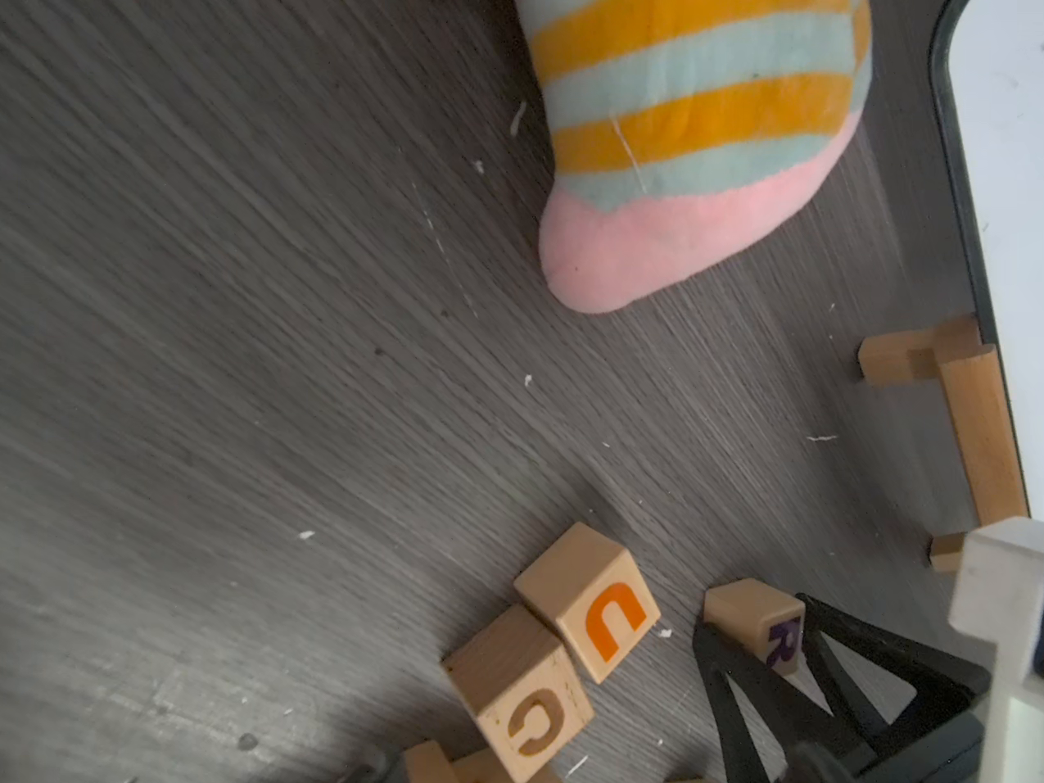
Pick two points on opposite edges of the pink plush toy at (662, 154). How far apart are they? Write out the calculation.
Real span ≈ 6.3 cm
Endpoints: (555, 154), (840, 154)
Apparent span = 840 - 555 = 285 px
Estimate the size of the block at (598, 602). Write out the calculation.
Real span ≈ 3.9 cm
Endpoints: (550, 547), (635, 643)
Apparent span = sqrt((635 - 550)^2 + (643 - 547)^2) = 128 px
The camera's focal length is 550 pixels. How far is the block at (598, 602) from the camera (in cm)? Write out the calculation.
Depth = focal length * real span / apparent span = 550 * 3.9 / 128 = 16.8 cm
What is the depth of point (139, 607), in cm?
12.2
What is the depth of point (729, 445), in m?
0.224
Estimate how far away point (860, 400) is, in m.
0.274
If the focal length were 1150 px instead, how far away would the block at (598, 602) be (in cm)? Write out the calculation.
Depth = focal length * real span / apparent span = 1150 * 3.9 / 128 = 35.0 cm
